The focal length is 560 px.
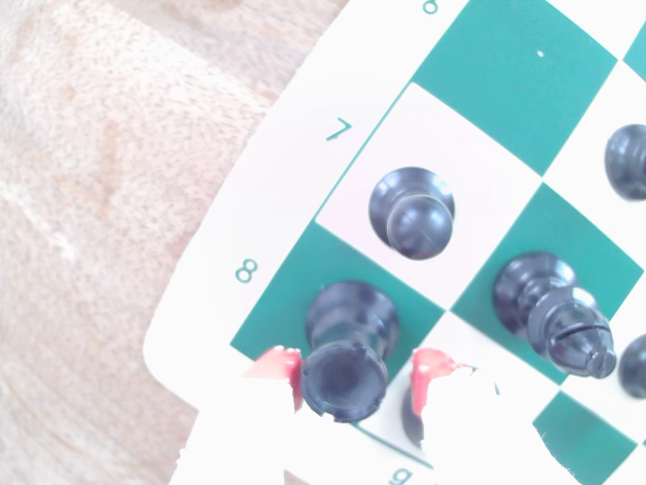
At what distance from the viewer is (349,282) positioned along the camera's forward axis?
12.4 cm

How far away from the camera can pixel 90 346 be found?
137 mm

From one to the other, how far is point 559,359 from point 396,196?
4.6cm

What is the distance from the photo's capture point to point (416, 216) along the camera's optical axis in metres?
0.093

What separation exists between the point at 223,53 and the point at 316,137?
3.0 cm

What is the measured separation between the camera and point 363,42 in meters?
0.114

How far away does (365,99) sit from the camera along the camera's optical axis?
0.383 feet

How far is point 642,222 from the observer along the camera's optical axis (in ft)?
0.378

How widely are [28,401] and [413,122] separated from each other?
141 millimetres

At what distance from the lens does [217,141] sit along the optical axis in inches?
4.83

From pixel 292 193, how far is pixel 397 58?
3.8cm

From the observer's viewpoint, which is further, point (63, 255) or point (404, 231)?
point (63, 255)

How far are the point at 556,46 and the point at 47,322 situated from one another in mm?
151

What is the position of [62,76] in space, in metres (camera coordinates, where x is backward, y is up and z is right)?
(-0.123, 0.044, -0.070)

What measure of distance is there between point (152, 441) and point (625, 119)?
0.495 ft

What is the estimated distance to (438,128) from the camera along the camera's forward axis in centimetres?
11.6

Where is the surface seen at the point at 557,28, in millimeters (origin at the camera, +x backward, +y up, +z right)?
(-109, 50, 53)

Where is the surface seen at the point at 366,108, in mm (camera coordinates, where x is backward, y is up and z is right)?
(-117, 29, 9)

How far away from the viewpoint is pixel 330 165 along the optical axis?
12.0 centimetres

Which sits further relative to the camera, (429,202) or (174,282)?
(174,282)
